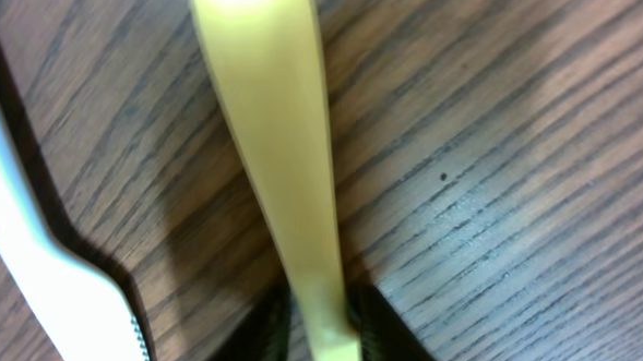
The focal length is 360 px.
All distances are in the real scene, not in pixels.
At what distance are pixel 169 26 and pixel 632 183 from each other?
111 millimetres

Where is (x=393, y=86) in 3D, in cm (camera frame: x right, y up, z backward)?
(1.6, 2.0, -7.6)

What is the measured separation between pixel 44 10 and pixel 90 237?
0.173 feet

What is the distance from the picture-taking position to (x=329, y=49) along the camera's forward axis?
7.3cm

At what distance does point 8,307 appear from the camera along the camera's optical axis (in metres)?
0.097

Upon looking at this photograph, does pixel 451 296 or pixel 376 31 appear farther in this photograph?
pixel 451 296

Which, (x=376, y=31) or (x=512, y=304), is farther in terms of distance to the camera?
(x=512, y=304)

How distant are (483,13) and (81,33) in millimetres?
83

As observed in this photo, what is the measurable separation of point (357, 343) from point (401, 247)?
31 millimetres

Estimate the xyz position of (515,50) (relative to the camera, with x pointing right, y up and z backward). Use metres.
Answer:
(0.041, 0.027, -0.073)

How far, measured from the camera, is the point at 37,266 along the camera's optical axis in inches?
3.36

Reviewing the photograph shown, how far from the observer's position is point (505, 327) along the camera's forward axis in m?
0.100

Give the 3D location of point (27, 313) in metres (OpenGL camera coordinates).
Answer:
(-0.082, -0.037, -0.098)

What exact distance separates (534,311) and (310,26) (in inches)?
3.72

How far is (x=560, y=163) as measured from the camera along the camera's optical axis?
82 mm

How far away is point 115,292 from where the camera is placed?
0.298ft

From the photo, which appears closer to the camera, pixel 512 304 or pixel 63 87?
pixel 63 87

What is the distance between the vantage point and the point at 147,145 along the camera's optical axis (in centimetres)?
8.0

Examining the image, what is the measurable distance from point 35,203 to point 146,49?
46mm

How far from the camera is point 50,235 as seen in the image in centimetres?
8.5

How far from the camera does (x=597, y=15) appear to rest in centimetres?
7.1
